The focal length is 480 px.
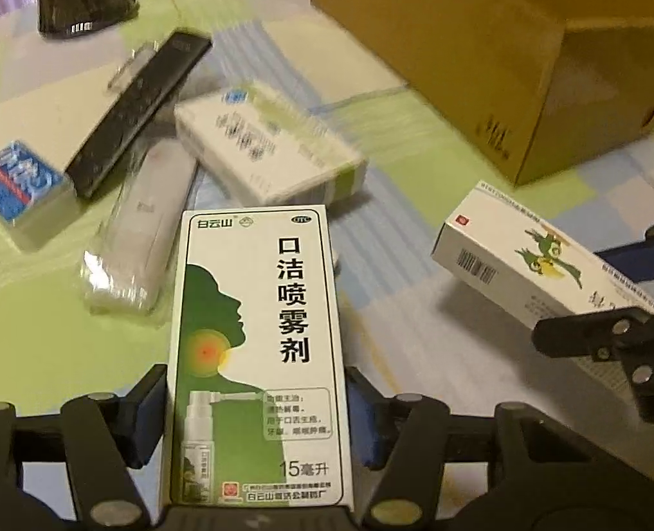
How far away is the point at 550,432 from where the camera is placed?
0.085m

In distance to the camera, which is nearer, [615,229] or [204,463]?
[204,463]

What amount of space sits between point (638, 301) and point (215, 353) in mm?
177

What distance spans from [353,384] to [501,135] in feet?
0.799

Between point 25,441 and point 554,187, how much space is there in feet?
1.152

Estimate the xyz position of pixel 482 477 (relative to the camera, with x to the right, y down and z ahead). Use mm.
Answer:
(77, 99, 204)

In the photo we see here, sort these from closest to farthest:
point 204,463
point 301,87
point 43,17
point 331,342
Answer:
1. point 204,463
2. point 331,342
3. point 301,87
4. point 43,17

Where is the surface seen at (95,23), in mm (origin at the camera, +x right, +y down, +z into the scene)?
(-254, -278, 448)

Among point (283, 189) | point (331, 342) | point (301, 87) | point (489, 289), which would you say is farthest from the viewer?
point (301, 87)

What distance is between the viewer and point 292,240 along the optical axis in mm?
167

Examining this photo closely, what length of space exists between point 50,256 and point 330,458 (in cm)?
23.8

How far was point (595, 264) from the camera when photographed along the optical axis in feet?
0.625

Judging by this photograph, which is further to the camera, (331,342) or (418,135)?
(418,135)

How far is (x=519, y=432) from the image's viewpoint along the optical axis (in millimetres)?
86

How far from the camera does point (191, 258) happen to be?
16.0cm

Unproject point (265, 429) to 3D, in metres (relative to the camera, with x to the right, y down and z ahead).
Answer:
(-0.016, 0.046, 0.129)

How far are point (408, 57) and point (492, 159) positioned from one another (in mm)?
117

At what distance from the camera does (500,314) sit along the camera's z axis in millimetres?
261

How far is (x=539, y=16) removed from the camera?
0.231 m

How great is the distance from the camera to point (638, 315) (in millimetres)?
146

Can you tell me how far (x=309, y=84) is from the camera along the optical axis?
1.278 feet

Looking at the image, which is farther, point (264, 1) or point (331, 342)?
point (264, 1)

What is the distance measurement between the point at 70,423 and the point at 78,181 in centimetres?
26.3
